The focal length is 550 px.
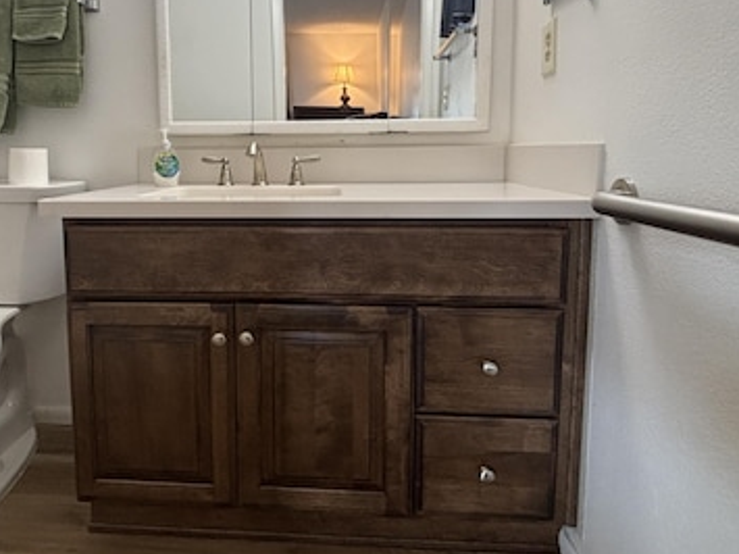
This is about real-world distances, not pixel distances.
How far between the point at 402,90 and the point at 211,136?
0.58 metres

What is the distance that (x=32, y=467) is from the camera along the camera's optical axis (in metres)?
1.53

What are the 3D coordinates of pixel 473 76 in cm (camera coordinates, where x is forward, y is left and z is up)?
(157, -29, 59)

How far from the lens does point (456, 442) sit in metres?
1.23

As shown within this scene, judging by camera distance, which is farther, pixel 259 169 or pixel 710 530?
pixel 259 169

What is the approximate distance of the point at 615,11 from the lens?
3.30 feet

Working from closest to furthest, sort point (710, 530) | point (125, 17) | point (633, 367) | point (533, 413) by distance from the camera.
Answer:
point (710, 530)
point (633, 367)
point (533, 413)
point (125, 17)

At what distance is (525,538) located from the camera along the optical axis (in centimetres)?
131

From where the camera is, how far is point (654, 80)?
90 cm

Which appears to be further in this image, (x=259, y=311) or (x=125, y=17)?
(x=125, y=17)

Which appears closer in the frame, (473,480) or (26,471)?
(473,480)

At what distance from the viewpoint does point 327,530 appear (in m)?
1.31

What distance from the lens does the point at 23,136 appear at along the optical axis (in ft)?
4.96

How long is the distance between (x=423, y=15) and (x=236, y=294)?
0.98 m

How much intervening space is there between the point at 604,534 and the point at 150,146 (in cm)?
144

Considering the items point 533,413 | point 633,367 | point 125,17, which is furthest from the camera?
point 125,17

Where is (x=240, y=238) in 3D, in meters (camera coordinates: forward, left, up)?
(1.11, 0.27, 0.08)

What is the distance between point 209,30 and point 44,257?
80 cm

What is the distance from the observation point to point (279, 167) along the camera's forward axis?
1.59 meters

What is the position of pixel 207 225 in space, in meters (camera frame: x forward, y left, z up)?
(1.10, 0.34, 0.11)

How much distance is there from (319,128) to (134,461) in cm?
99

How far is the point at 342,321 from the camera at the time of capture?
3.80ft

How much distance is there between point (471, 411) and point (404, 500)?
24 centimetres
